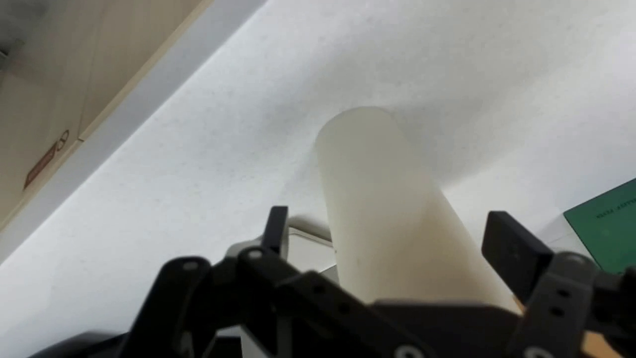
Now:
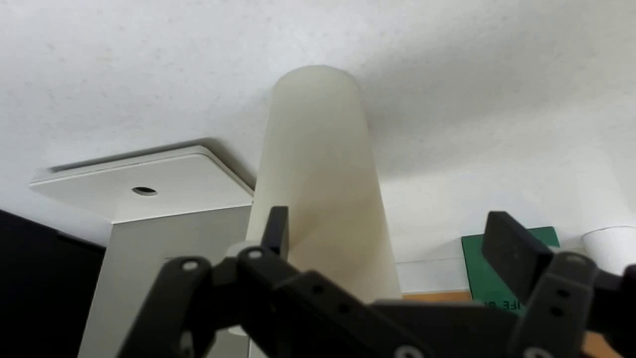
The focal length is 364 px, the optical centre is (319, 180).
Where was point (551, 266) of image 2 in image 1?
on the gripper
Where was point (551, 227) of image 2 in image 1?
out of view
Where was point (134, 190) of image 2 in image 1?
hidden
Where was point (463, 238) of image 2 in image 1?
[565, 214]
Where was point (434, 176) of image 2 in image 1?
[502, 165]
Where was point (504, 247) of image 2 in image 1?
on the gripper
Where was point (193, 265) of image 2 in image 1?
on the gripper
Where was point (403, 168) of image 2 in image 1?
[467, 168]
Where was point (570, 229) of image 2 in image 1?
out of view
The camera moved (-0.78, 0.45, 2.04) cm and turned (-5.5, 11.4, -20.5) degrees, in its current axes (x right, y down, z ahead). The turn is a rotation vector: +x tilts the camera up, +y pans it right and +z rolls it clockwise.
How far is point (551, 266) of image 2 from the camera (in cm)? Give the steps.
Match in image 1: it moves with the camera, so can't triangulate
Depth ≈ 11.1 cm
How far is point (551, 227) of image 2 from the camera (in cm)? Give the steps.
Match in image 1: out of view, so can't triangulate
Depth ≈ 47.5 cm
